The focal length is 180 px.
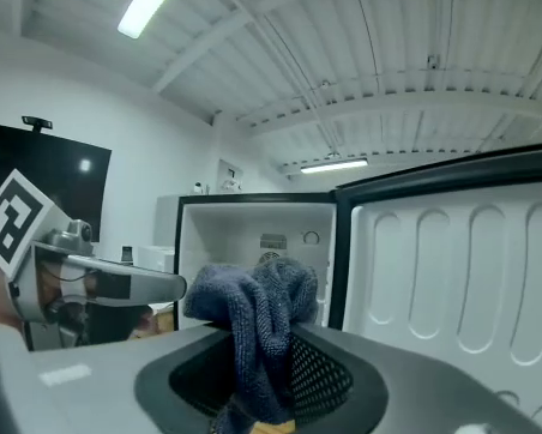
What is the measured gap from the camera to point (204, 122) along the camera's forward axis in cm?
236.2

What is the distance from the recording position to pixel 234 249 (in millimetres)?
616

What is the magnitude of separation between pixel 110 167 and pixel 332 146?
3.246 metres

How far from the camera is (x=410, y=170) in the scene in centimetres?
19.0

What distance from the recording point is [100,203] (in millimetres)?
1049

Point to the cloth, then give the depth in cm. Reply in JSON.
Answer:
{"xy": [257, 313], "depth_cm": 8.6}

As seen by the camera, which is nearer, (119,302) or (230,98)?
(119,302)

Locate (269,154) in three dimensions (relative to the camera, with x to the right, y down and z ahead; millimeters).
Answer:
(-34, -1312, 3688)

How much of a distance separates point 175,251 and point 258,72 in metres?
2.170

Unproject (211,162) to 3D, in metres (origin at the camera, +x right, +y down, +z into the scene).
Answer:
(-0.797, -0.747, 2.351)

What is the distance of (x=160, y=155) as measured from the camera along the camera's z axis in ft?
5.949

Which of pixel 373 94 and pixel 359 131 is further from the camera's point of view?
pixel 359 131

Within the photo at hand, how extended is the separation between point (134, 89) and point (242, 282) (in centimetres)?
252.6

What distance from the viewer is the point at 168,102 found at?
6.165 ft

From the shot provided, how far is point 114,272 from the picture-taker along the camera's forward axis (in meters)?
0.108

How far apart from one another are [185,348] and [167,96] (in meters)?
2.674

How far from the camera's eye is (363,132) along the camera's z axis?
102.68 inches

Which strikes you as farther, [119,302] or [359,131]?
[359,131]
